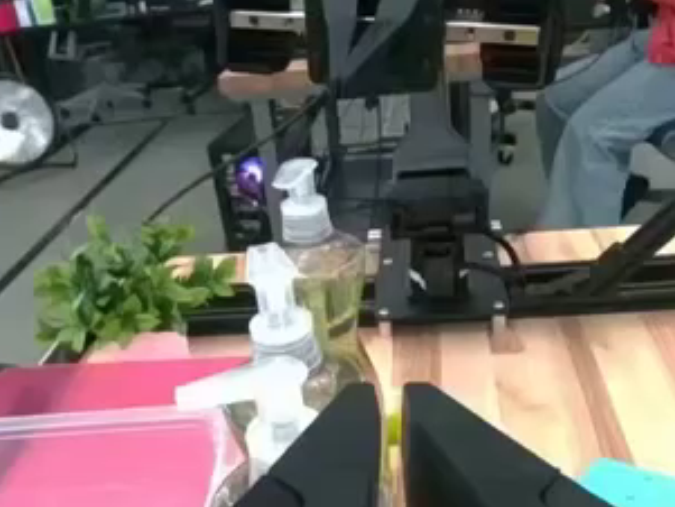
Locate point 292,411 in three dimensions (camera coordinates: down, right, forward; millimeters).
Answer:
(48, -14, 218)

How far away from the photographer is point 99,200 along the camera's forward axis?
3424mm

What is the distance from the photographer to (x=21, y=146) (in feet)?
12.15

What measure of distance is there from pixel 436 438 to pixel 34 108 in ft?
13.05

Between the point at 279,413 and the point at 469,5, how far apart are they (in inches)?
10.60

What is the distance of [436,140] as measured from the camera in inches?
25.57

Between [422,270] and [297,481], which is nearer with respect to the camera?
[297,481]

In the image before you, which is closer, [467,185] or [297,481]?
[297,481]

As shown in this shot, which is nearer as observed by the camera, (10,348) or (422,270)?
(422,270)

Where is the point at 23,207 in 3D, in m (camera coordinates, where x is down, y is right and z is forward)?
(-0.220, -1.530, 3.520)

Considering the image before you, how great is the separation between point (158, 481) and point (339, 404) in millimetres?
300

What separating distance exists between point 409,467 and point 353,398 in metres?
0.01

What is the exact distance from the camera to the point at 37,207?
3.49 meters

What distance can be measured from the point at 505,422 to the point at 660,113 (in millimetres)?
1393

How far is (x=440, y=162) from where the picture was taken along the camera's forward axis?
2.144ft

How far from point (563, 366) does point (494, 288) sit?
10.3 centimetres

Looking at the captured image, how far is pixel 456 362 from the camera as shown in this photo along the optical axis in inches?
23.62

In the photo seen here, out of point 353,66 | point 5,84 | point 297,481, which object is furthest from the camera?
point 5,84

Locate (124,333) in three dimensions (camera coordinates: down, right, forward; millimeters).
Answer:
(62, -164, 554)

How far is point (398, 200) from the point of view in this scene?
2.152ft

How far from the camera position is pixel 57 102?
391.6 centimetres

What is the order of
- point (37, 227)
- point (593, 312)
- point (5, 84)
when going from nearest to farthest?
point (593, 312), point (37, 227), point (5, 84)

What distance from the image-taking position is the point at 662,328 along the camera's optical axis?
1.988 ft
